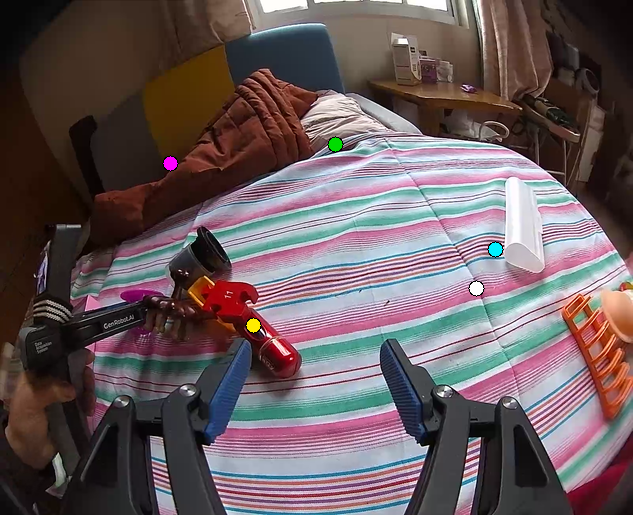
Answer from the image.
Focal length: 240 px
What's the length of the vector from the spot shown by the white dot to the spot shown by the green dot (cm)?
34.7 centimetres or so.
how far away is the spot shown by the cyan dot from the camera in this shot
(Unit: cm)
Estimated at 20.5 centimetres.
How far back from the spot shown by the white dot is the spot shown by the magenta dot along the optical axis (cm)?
57.9 centimetres.
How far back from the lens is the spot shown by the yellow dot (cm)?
Looks like 18.7 centimetres.
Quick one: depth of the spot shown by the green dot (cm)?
I'd estimate 39.9 centimetres.
